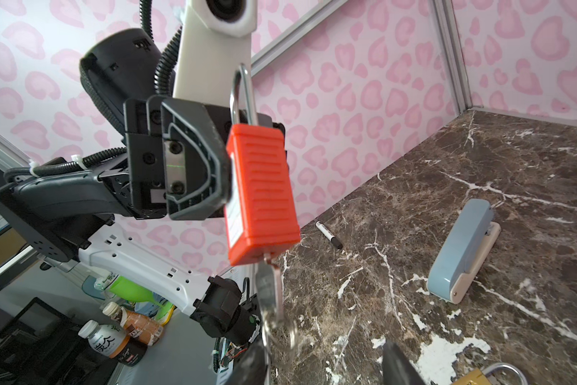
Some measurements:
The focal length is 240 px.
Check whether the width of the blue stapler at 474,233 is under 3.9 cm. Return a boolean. false
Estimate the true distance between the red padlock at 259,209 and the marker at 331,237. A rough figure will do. around 52 cm
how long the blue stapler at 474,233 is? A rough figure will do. around 15 cm
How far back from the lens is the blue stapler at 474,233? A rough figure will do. around 35 cm
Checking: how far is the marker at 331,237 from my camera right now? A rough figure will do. around 60 cm
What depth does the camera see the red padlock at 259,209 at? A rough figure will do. around 9 cm
